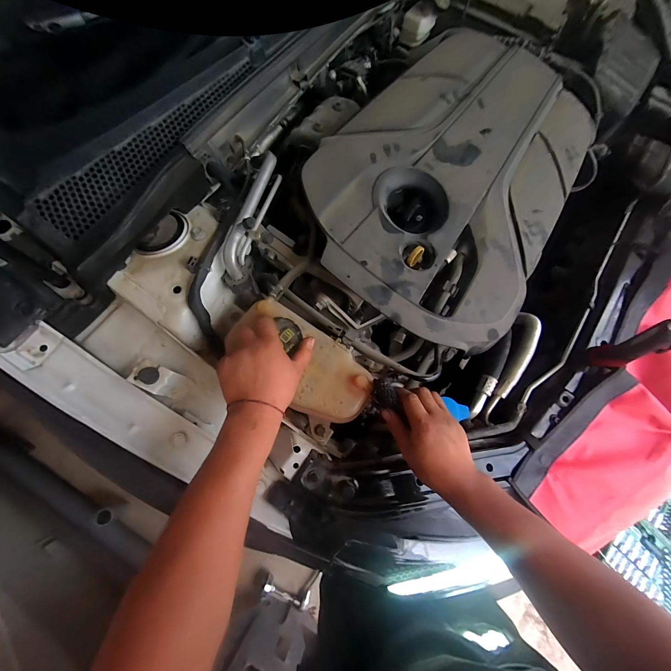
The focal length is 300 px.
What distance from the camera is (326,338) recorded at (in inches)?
17.67

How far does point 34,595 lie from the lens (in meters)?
0.940

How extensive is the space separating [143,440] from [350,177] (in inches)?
19.24

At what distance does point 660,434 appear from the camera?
1.733 ft

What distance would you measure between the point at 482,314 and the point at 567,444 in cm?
27.6

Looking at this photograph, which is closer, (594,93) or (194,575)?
(194,575)

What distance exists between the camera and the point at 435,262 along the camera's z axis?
1.541 ft

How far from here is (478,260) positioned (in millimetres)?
486

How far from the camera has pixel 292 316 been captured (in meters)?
0.460

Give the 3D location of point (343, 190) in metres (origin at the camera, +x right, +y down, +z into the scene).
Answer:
(0.012, -0.231, 0.471)

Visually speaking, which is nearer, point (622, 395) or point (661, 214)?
point (622, 395)

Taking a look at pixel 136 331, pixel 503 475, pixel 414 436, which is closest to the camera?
pixel 414 436

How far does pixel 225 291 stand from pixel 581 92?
0.779 meters

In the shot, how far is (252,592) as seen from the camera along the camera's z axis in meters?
1.037

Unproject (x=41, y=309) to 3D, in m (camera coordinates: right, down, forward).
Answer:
(-0.400, -0.035, 0.401)

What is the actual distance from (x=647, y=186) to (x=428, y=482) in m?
0.806

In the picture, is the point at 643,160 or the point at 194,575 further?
the point at 643,160

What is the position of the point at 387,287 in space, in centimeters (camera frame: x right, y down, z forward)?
(7.8, -7.3, 44.8)

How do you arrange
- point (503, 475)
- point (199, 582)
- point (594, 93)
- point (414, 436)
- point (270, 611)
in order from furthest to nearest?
point (270, 611) > point (594, 93) > point (503, 475) > point (414, 436) > point (199, 582)

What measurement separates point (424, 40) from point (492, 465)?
987 millimetres

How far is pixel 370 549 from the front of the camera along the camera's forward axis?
1.391ft

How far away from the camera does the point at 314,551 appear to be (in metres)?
0.397

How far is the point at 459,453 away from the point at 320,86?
36.29 inches
